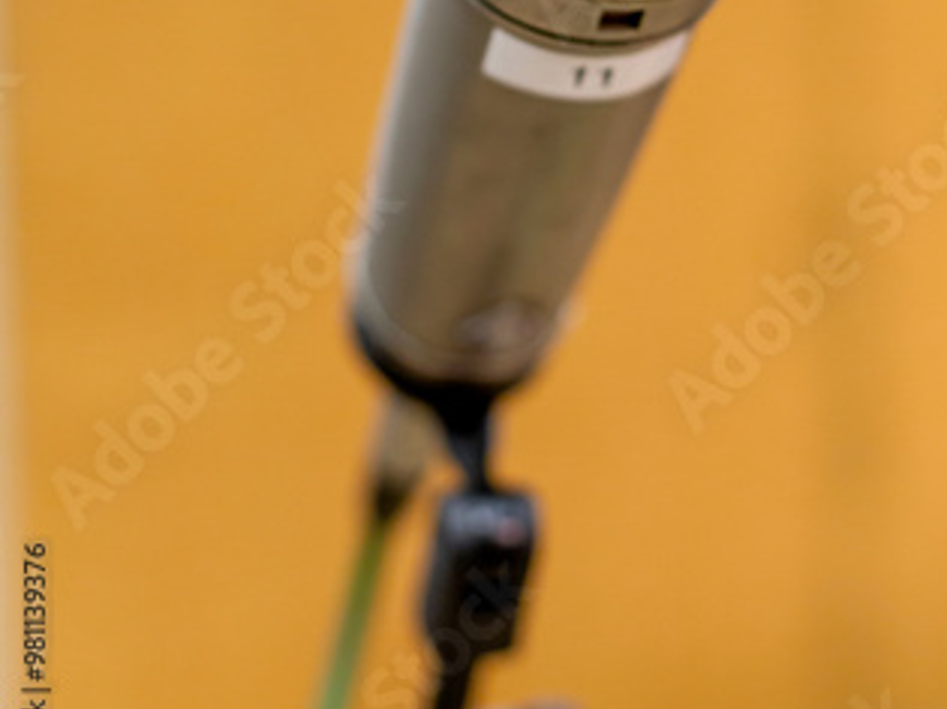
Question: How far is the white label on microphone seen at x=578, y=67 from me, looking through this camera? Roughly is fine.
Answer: 37 centimetres

